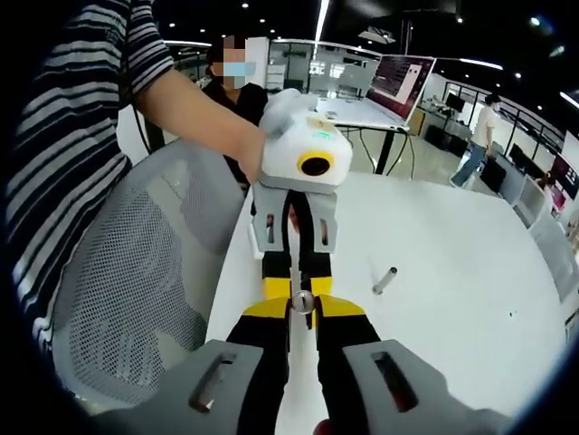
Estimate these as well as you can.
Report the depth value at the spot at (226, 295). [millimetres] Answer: roughly 240 millimetres
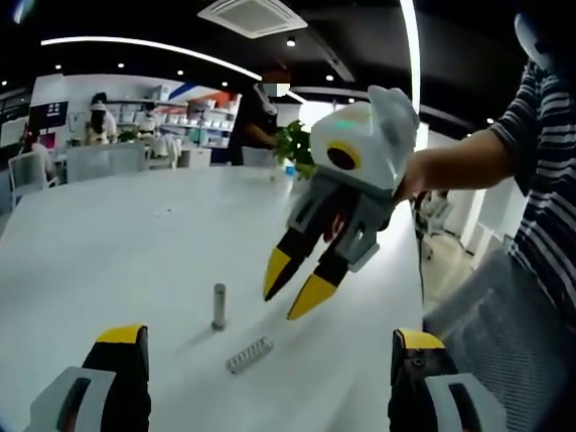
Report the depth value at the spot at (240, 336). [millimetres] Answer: roughly 196 millimetres
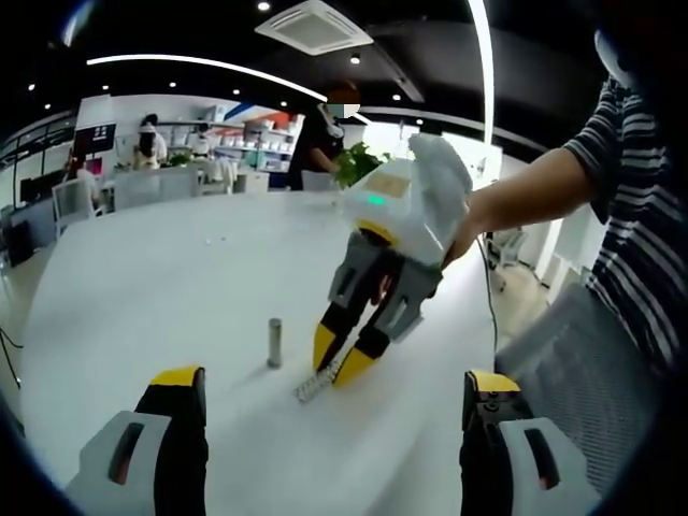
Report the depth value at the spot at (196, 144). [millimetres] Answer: roughly 2839 millimetres
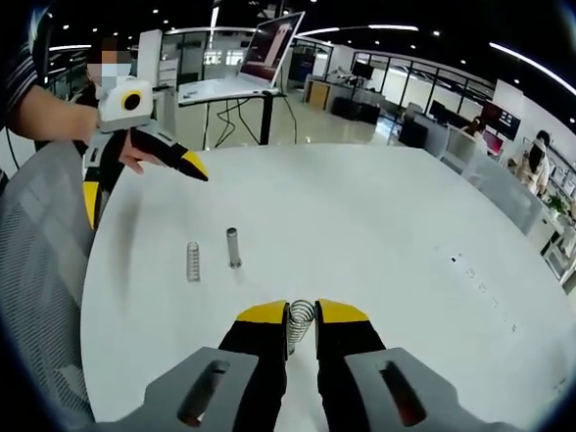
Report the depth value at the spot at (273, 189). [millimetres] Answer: roughly 385 millimetres
